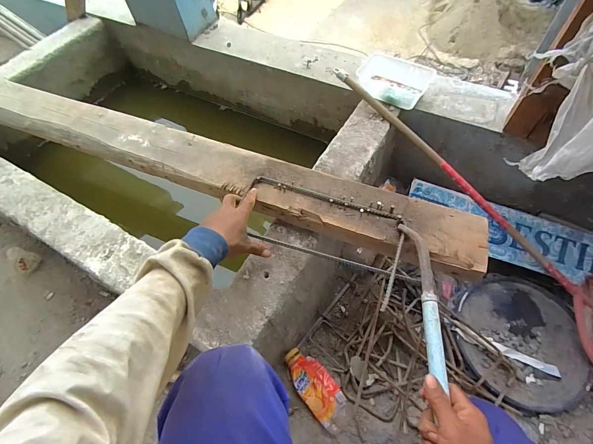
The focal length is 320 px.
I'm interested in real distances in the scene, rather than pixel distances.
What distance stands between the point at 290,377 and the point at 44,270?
799 mm

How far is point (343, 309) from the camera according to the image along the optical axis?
2.746 feet

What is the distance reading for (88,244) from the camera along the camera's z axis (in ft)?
2.142

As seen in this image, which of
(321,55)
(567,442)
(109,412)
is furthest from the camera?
(321,55)

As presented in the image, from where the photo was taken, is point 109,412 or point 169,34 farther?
point 169,34

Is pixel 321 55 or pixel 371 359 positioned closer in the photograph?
pixel 371 359

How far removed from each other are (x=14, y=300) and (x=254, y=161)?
2.738ft

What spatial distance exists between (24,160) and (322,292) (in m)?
1.085

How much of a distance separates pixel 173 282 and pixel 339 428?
514 millimetres

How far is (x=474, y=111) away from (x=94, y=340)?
0.839 m

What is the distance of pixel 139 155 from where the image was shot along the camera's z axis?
702mm

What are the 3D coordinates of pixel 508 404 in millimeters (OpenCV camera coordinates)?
(447, 384, 680)

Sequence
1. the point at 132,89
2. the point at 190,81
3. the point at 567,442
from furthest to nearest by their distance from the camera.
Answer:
the point at 132,89 → the point at 190,81 → the point at 567,442

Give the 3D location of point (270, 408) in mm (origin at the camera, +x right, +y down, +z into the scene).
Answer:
(-34, 238, 412)

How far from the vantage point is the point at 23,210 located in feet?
2.334

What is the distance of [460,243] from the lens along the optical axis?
53.3 centimetres

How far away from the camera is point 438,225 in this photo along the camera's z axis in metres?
0.555

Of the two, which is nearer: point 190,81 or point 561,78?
point 561,78

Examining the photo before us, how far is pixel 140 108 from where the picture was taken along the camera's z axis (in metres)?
1.273

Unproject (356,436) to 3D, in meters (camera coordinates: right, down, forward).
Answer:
(0.125, 0.449, 0.676)

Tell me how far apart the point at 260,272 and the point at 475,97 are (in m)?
0.659

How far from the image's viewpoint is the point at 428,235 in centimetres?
54.6

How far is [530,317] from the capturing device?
774 millimetres
